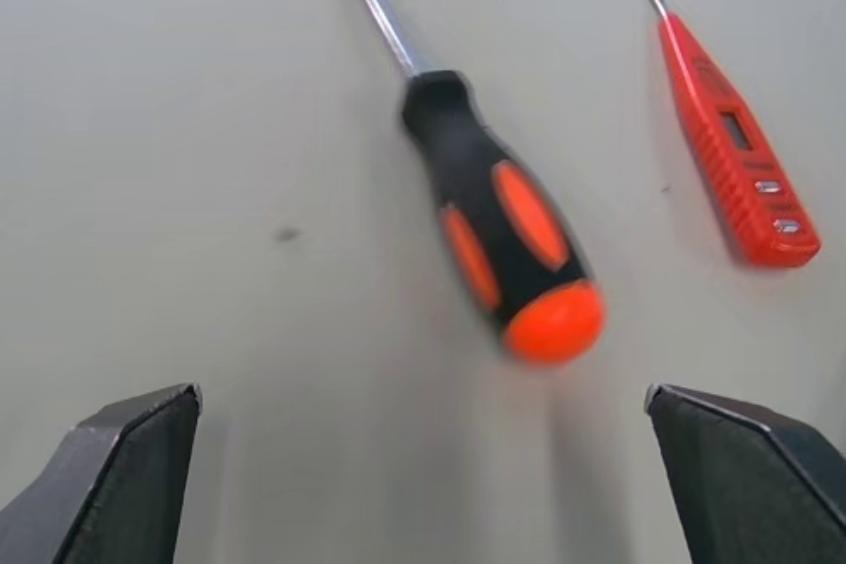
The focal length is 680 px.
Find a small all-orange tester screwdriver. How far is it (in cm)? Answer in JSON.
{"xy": [752, 191], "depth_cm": 17.1}
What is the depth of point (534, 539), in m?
0.121
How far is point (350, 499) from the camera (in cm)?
11.7
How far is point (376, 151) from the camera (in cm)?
15.7
